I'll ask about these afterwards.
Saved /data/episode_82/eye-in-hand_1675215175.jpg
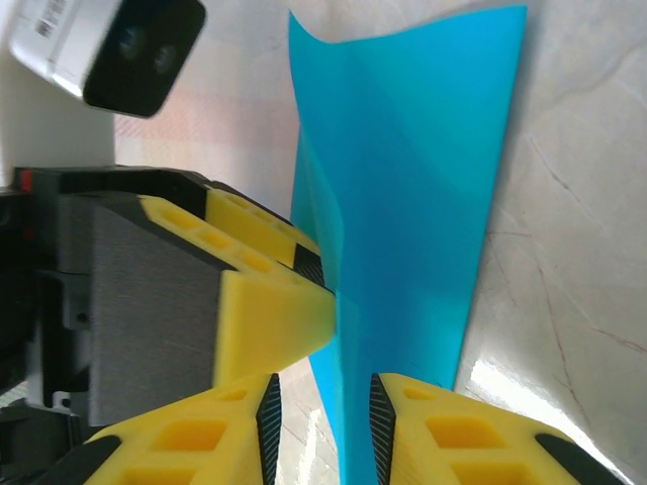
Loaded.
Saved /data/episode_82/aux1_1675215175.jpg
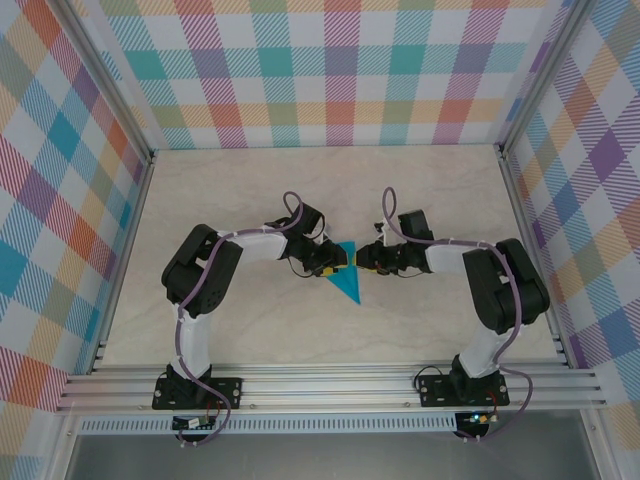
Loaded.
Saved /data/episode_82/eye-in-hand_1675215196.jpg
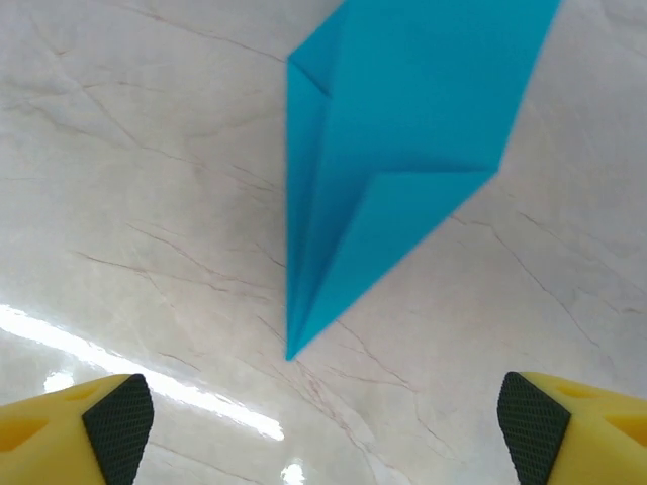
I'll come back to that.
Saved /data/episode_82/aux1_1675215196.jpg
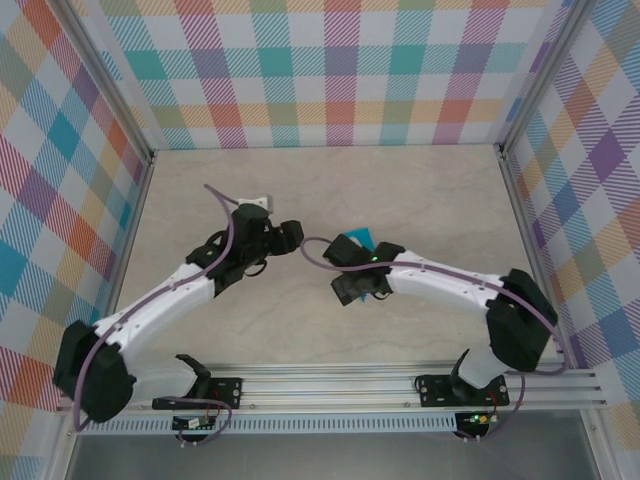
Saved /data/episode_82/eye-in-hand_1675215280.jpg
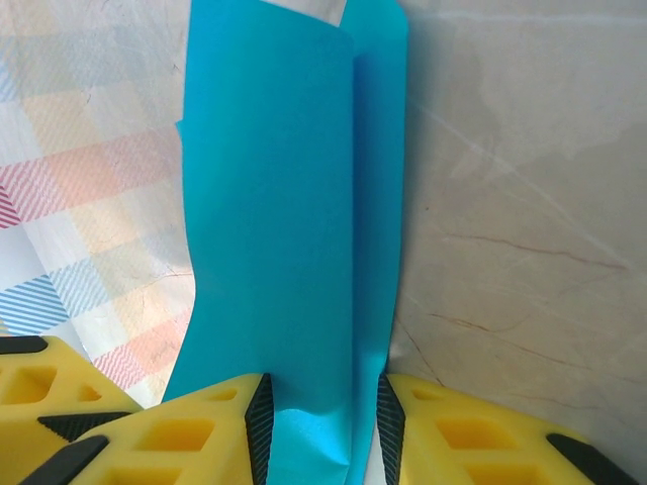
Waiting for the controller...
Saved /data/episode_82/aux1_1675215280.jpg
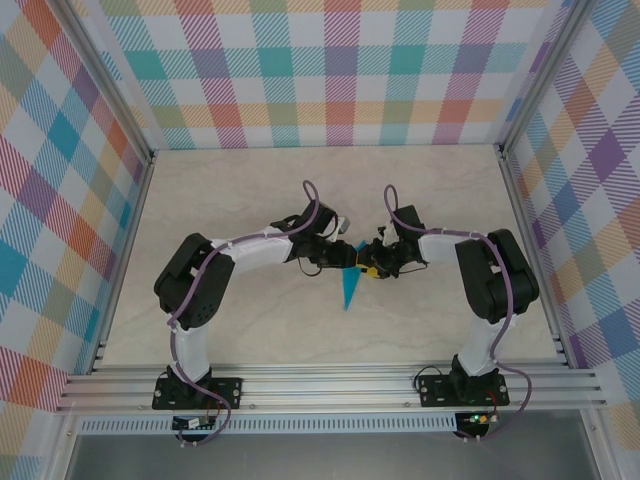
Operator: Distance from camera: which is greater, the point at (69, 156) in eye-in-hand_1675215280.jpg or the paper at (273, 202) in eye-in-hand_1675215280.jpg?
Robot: the point at (69, 156) in eye-in-hand_1675215280.jpg
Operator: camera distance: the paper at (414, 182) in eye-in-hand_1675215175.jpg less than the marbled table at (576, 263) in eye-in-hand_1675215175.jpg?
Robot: no
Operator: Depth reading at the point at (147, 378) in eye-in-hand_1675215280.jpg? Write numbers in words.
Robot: thirty-three centimetres
